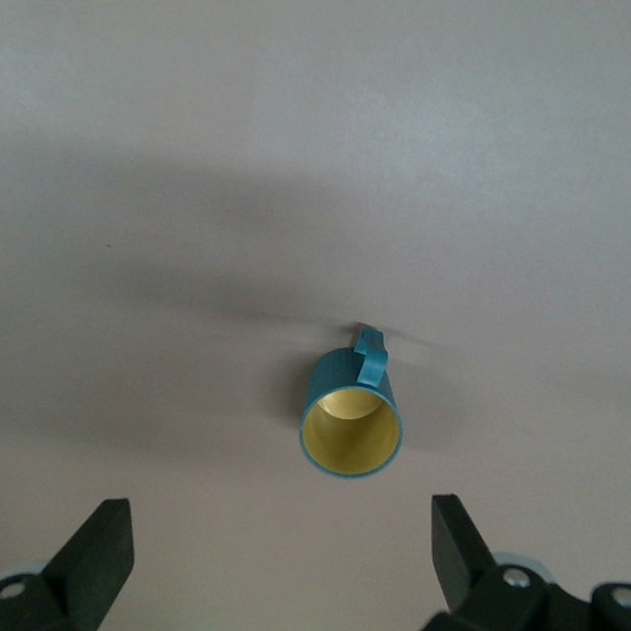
Relative to the hand, does the cup fall on the left or right?

right

For this image, determine the depth of the cup. Give it in centimetres. Digits only.

48.7

